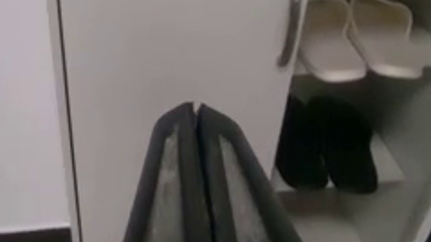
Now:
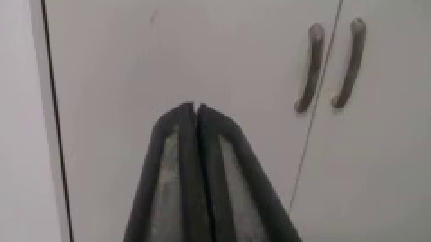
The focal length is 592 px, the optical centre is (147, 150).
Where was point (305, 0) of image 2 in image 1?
out of view
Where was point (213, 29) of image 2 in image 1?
out of view
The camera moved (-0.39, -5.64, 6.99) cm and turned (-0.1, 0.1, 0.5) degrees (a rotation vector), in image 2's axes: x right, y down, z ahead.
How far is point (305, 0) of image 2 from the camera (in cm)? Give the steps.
In image 1: out of view, so can't triangulate
Estimated depth ≈ 49.4 cm
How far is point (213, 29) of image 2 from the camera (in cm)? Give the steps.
In image 1: out of view, so can't triangulate
Estimated depth ≈ 49.6 cm
